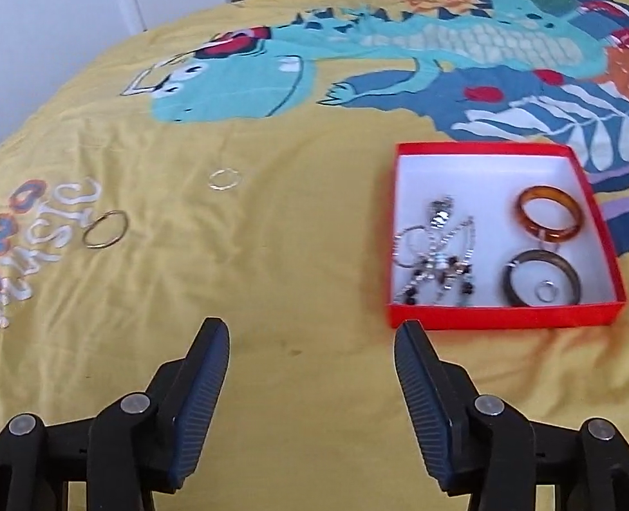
In the comparison between pixel column 350, row 342 and pixel column 349, row 58, the closer to the camera is pixel column 350, row 342.
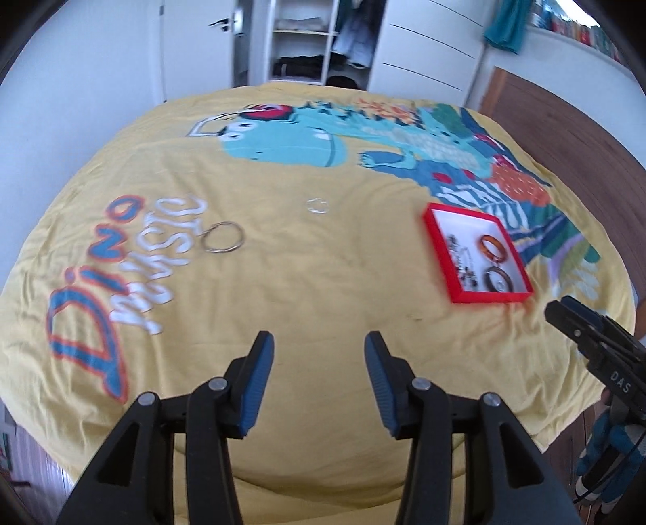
In the comparison between pixel column 257, row 187 and pixel column 488, row 105, the closer to the camera is pixel column 257, row 187.
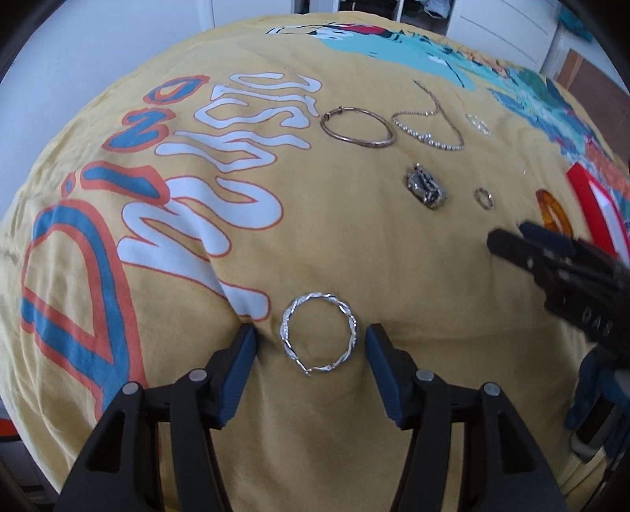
In the comparison between pixel column 195, row 294 and pixel column 462, row 191, the closer to the camera is pixel column 195, row 294.
